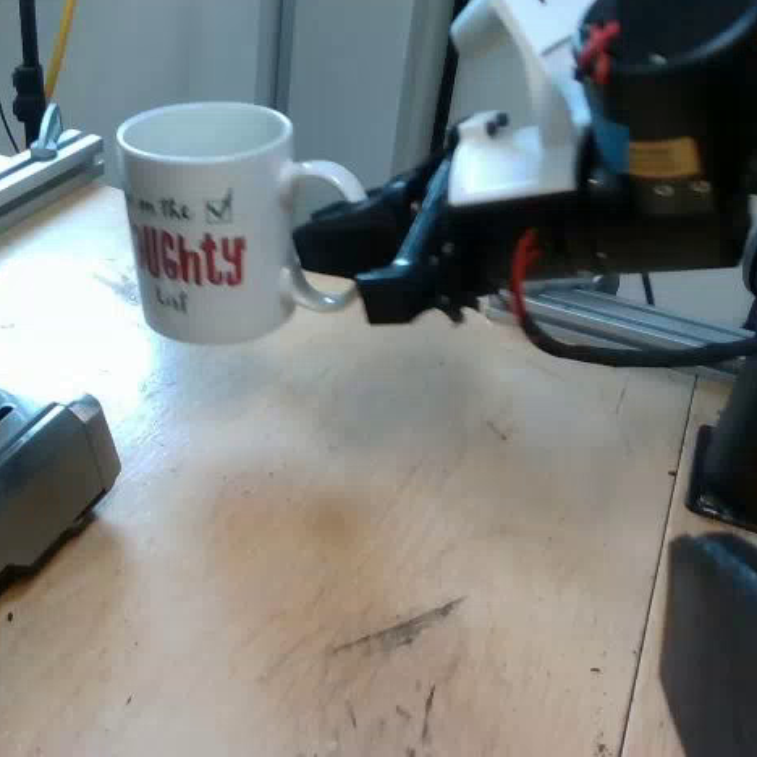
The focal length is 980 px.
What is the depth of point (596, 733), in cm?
38.0
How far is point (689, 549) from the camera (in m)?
0.112
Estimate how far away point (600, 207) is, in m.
0.357
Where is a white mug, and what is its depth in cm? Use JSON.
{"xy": [212, 173], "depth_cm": 41.2}
